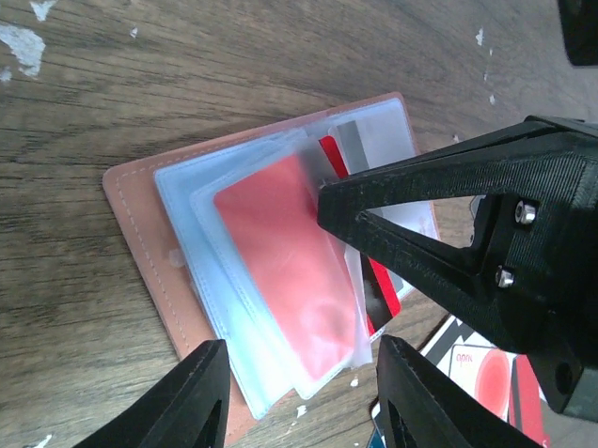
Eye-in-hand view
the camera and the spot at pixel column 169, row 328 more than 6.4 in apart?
No

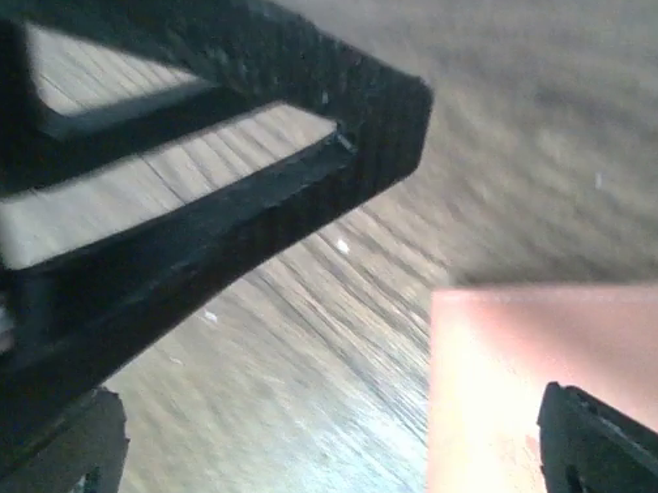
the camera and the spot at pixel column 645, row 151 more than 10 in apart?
No

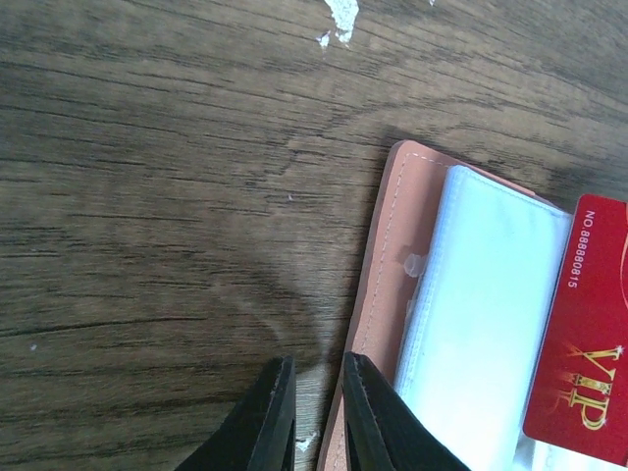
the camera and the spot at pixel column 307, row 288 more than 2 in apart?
Yes

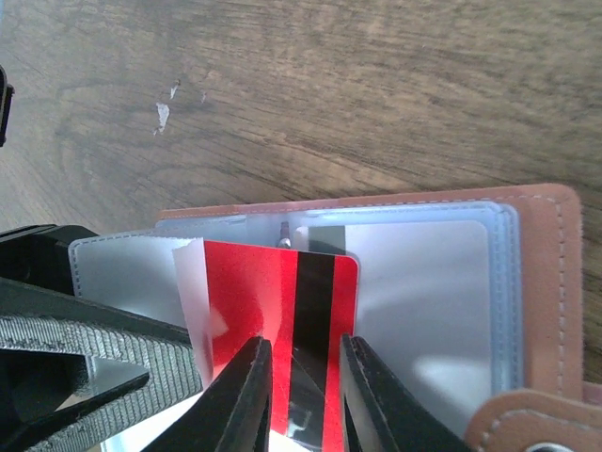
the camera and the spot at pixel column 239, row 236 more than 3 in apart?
Yes

